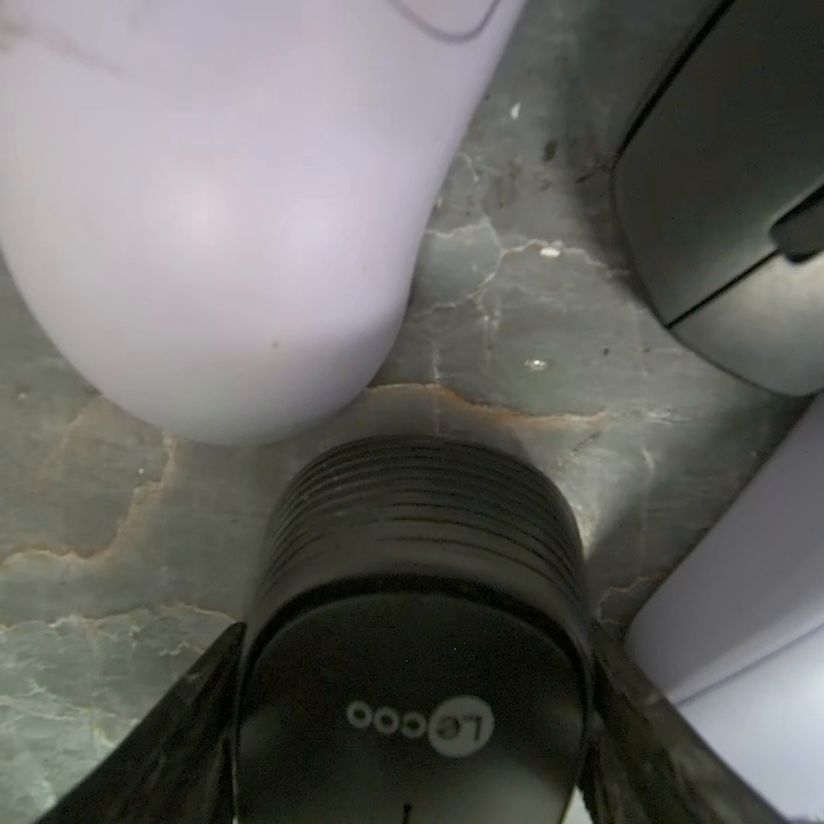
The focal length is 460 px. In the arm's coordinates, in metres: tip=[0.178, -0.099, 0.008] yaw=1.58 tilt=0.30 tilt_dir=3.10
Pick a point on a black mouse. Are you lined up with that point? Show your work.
Black mouse: at (417, 543)
Spot straight below the gripper: (411, 655)
Gap right in the image ≈ 0.001 m
Gap up in the image ≈ 0.035 m
Image right, in the arm's axes = (cos(yaw), sin(yaw)) = (cos(1.58), sin(1.58)) = (-0.009, 1.000)
Image up, in the arm's axes = (-sin(yaw), cos(yaw)) = (-1.000, -0.009)
Move = gap right × image right + gap up × image up = 0.001 × (-0.009, 1.000) + 0.035 × (-1.000, -0.009) = (-0.035, 0.001) m
New position = tip + move = (0.178, -0.099) + (-0.035, 0.001) = (0.143, -0.098) m
Length of the move = √((-0.035)² + 0.001²) = 0.035 m
Lined up (within 0.02 m)? 0.035 ≥ 0.02, so no
